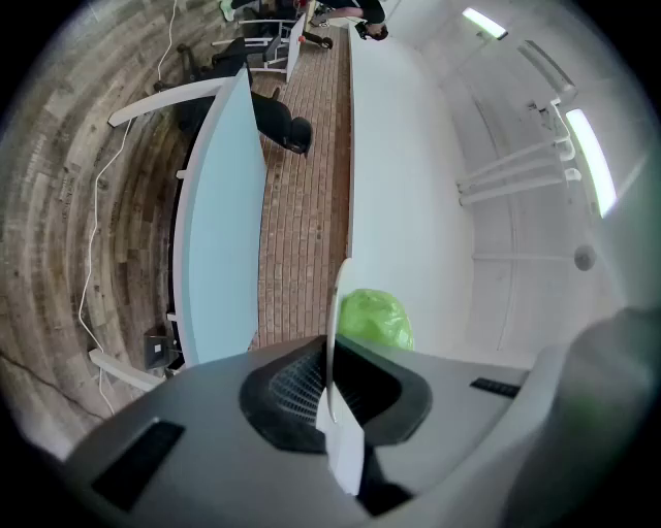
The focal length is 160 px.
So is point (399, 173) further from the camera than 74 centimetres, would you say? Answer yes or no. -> Yes
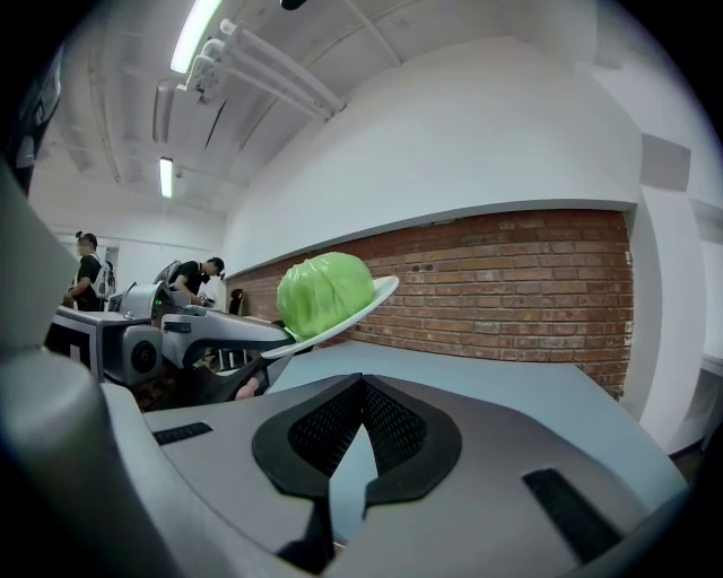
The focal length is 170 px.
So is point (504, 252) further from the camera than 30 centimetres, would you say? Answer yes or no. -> Yes
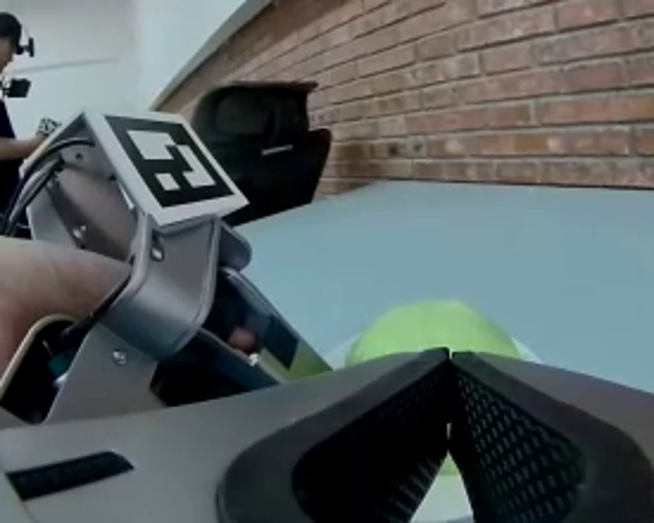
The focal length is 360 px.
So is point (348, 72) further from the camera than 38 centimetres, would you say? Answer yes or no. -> Yes
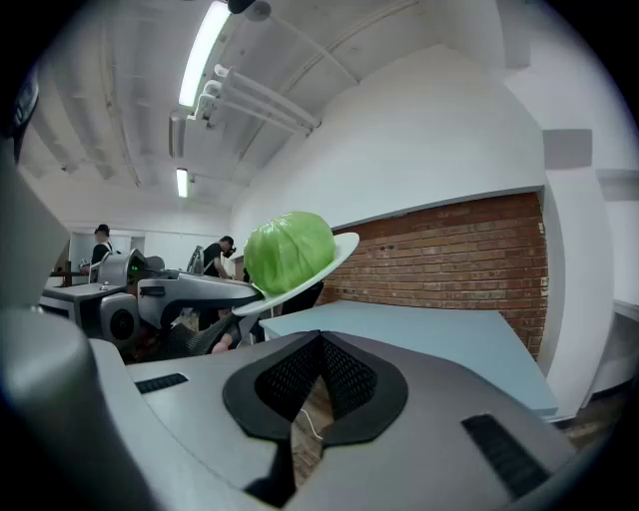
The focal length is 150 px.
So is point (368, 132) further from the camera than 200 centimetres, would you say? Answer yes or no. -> No
